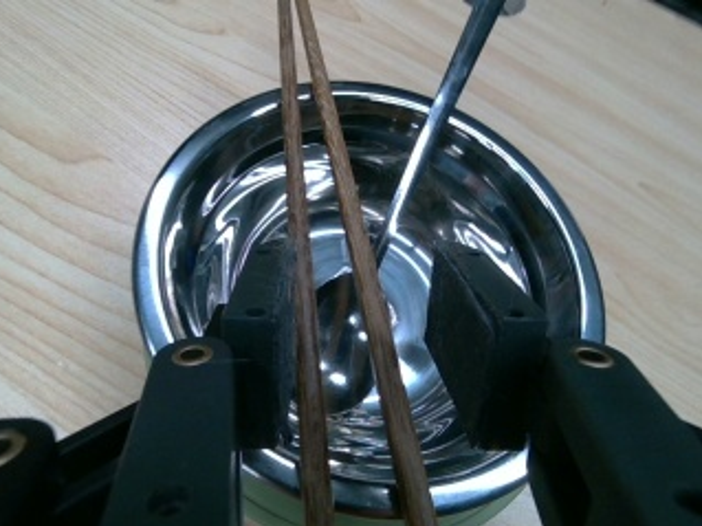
Range to the point at (331, 25) (cm)? A rough figure will do. Return JSON. -> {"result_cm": 26}
Find the difference in distance from the camera, the point at (654, 51) versus the point at (93, 342). [cm] A rough figure will do. Return JSON. -> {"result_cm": 16}
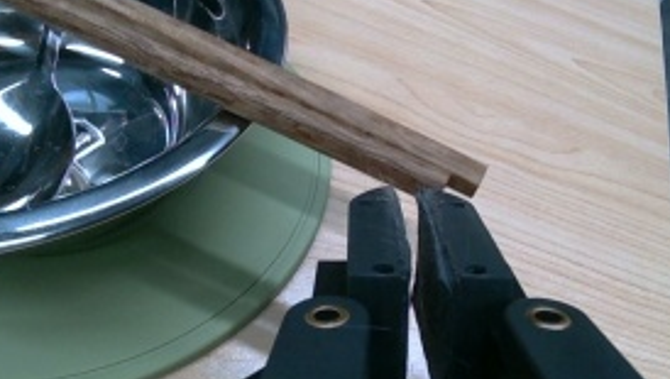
Range to the point at (497, 140) (cm)? A rough figure will do. Return JSON. -> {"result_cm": 20}
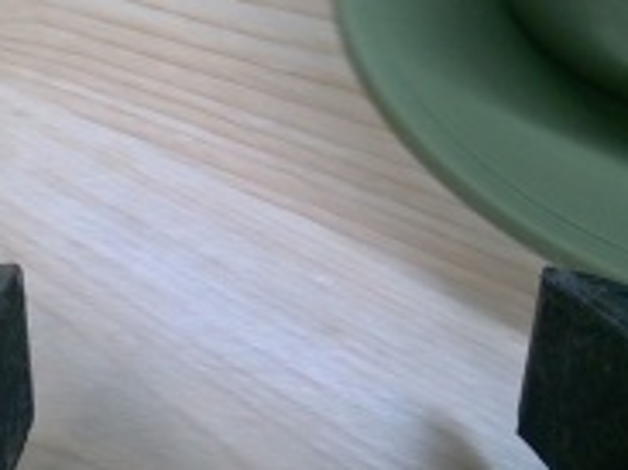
Range to the point at (537, 42) (cm)? A rough figure will do. Return JSON. -> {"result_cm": 16}
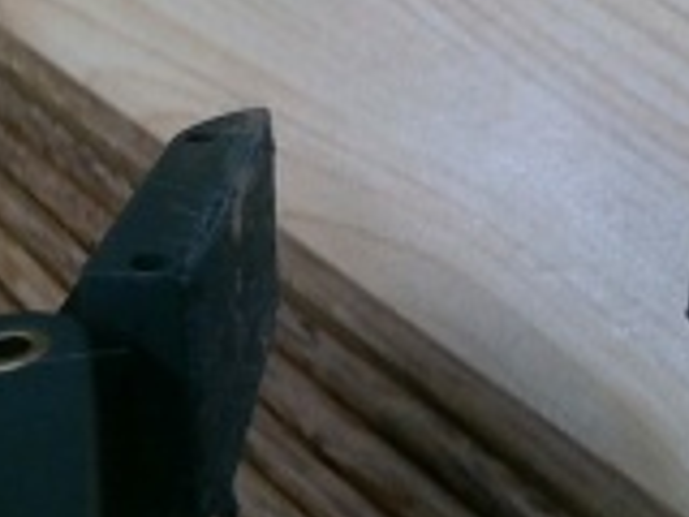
Range to the point at (329, 79) (cm)? A rough figure will do. Return JSON. -> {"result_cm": 16}
